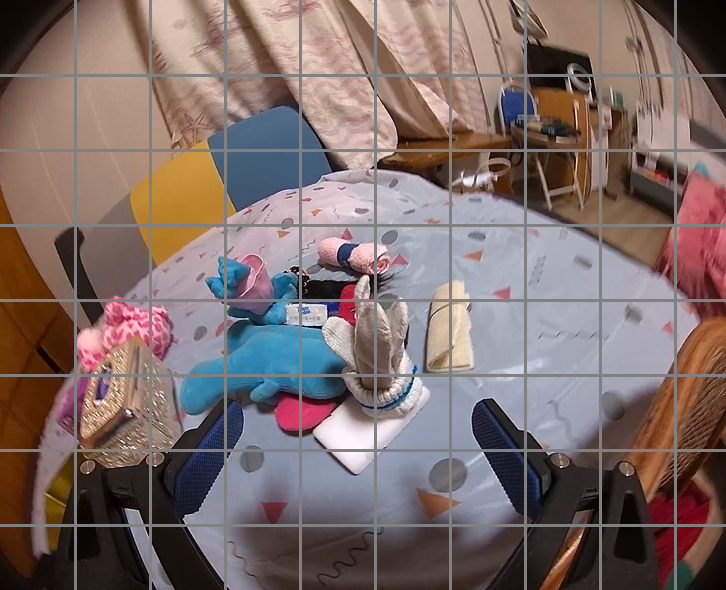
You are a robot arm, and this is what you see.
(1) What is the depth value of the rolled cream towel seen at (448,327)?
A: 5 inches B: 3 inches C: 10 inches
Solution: C: 10 inches
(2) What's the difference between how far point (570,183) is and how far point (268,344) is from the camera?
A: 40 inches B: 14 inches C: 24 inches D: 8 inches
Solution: A: 40 inches
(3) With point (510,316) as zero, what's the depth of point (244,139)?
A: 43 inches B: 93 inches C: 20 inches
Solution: C: 20 inches
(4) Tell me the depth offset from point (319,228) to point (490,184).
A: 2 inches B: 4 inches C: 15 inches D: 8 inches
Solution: C: 15 inches
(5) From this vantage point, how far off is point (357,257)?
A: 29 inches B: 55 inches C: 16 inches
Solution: C: 16 inches
